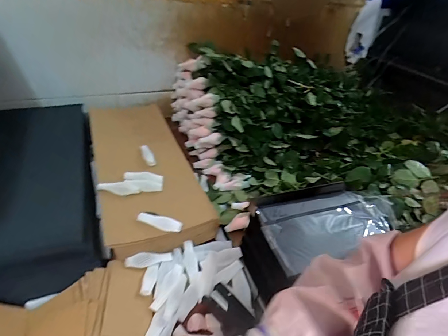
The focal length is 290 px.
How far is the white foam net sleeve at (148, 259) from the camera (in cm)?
55.1
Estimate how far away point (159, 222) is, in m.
0.55
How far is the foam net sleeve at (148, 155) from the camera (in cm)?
73.4
